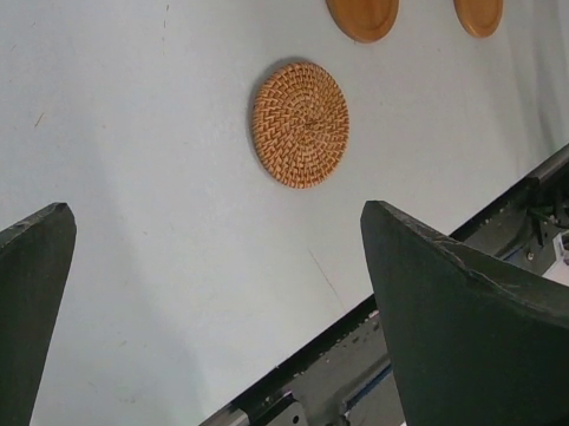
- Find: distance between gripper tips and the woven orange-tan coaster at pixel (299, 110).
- 258 millimeters
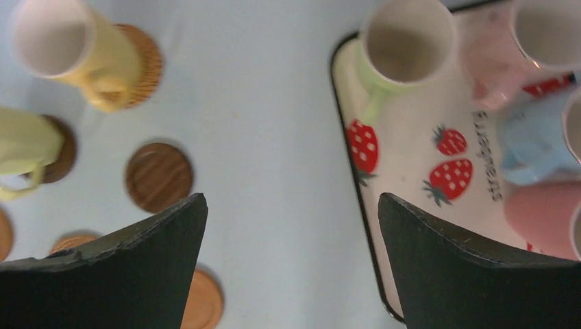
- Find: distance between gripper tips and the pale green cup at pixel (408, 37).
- 248 millimeters
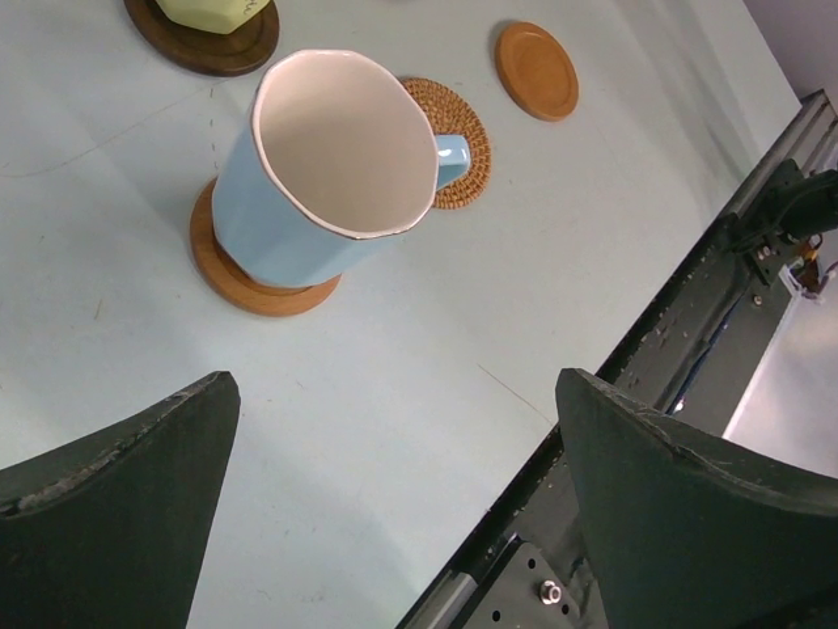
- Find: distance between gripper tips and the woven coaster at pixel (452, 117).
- 312 millimeters
